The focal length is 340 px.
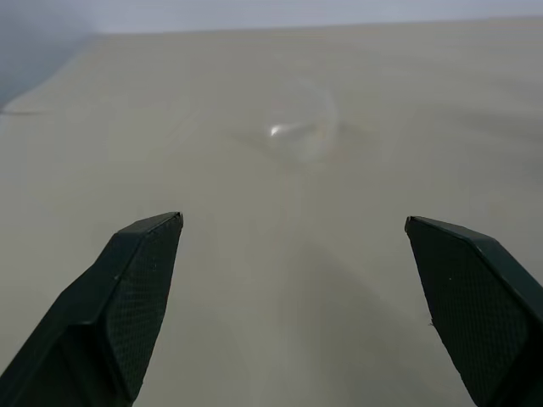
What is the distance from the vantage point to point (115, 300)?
0.060 meters

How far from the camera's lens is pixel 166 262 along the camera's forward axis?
88 mm

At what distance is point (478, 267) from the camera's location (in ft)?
0.223

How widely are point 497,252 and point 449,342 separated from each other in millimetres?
24

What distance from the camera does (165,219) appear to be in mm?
88

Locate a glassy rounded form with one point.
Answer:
[299,127]

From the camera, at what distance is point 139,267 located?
0.069 m

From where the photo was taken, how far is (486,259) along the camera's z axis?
6.7 centimetres

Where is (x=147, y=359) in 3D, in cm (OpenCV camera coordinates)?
(-2.7, 3.4, 7.3)

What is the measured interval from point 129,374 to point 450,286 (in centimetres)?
7.2

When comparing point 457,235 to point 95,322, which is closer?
point 95,322

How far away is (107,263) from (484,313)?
76 mm

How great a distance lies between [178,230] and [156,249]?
2.0 cm

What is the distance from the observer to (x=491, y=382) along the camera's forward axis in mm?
64

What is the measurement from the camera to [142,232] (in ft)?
0.244

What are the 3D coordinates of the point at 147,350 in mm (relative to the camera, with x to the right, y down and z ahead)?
(-27, 32, 73)
